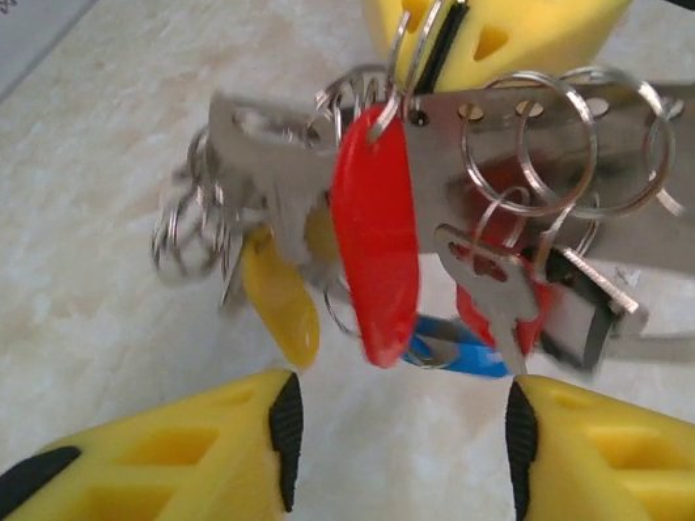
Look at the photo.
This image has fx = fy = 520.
For alignment with the bare metal key at <494, 286>, what lateral step should the arm take? -> Right 1.7 cm.
wrist camera: gripper needs up or down to point at the bare metal key at <494, 286>? -> Up.
